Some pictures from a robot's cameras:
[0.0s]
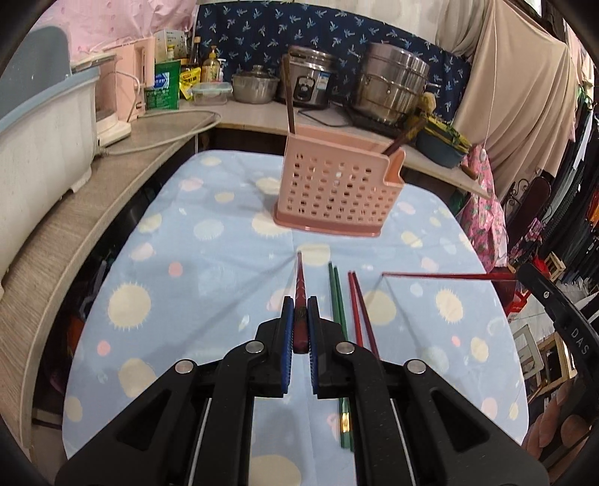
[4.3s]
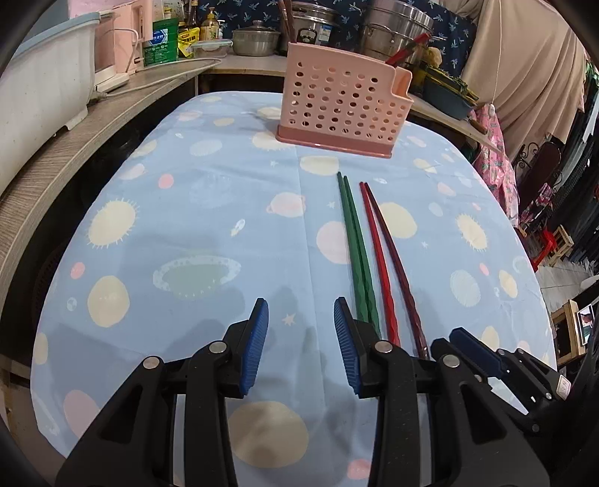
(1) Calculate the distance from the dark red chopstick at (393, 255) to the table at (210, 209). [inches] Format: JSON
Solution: {"answer_in": 7}
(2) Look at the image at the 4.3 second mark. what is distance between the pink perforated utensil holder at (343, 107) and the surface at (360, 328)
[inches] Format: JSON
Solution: {"answer_in": 11}
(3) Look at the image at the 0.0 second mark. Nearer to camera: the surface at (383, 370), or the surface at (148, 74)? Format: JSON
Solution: {"answer": "surface at (383, 370)"}
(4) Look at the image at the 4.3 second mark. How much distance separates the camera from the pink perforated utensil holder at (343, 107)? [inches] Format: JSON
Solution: {"answer_in": 10}
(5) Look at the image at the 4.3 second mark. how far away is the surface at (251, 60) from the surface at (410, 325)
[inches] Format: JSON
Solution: {"answer_in": 33}
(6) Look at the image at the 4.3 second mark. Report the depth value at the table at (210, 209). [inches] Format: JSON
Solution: {"answer_in": 8}
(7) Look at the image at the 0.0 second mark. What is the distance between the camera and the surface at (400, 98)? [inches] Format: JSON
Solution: {"answer_in": 27}
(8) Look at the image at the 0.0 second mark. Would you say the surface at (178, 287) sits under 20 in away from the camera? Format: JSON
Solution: {"answer": true}
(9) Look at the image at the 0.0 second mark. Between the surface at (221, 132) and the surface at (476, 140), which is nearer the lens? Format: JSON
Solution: {"answer": "surface at (221, 132)"}
